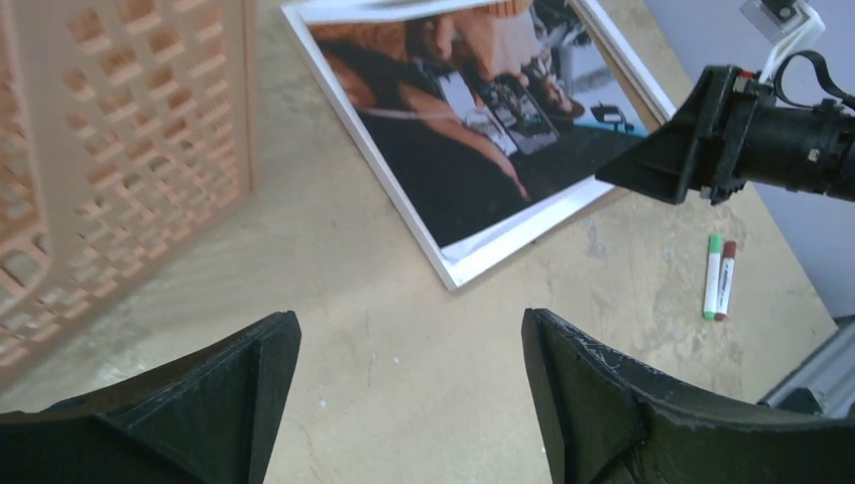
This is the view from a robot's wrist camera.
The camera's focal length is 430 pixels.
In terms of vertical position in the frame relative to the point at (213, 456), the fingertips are further up.
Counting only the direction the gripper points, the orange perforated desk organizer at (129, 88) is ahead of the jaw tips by 0.091 metres.
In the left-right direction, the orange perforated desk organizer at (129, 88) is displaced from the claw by 0.122 metres left.
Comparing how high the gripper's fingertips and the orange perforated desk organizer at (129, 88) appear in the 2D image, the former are lower.
